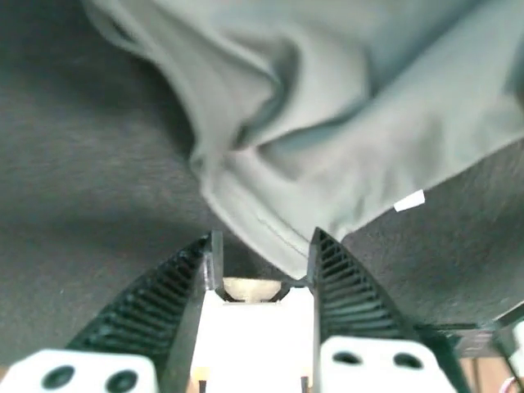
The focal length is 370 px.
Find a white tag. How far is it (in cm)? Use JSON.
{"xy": [409, 201], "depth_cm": 17.0}
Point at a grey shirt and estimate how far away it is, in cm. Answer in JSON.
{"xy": [351, 107], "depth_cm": 14.6}
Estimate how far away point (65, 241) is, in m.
0.19
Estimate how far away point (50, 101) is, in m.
0.15
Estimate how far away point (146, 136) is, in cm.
16.0
